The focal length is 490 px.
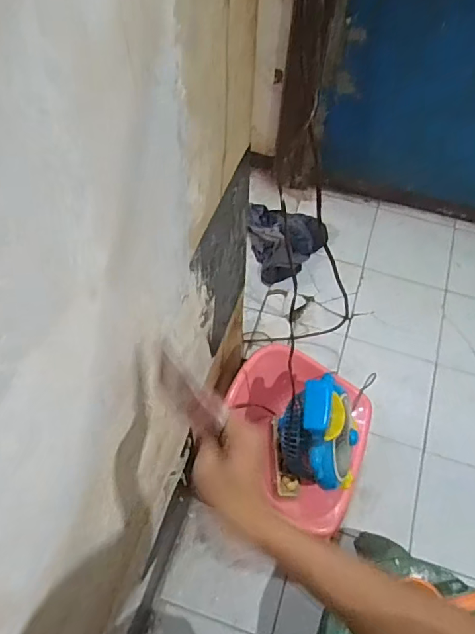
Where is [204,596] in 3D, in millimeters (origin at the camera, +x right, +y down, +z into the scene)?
(-83, 704, 1224)

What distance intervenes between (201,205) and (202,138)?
0.093 metres

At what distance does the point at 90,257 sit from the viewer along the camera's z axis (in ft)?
1.208

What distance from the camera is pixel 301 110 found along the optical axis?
1574 mm

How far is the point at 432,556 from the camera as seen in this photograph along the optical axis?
127.7 cm

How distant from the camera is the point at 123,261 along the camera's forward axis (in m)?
0.425

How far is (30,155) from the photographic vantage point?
0.871 ft

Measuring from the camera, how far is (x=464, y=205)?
65.66 inches

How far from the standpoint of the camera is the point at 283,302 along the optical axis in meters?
1.602

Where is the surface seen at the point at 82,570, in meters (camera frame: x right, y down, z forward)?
(-0.183, 0.299, 0.572)

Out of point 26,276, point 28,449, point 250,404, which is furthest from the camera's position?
point 250,404

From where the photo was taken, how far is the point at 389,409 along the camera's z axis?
1.443 m

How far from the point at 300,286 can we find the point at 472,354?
1.918 ft

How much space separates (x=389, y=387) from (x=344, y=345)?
0.186 meters

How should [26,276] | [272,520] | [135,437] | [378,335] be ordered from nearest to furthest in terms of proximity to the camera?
[26,276], [272,520], [135,437], [378,335]

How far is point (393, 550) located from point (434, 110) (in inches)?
48.84

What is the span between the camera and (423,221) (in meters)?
1.685

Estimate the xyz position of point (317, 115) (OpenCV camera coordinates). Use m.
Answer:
(0.259, -0.654, 1.578)

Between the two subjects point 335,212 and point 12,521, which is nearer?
point 12,521

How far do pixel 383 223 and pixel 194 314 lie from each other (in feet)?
3.875

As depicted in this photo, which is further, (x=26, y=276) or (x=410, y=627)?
(x=410, y=627)

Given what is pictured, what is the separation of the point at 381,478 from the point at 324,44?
1.245m

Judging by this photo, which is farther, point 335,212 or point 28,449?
point 335,212
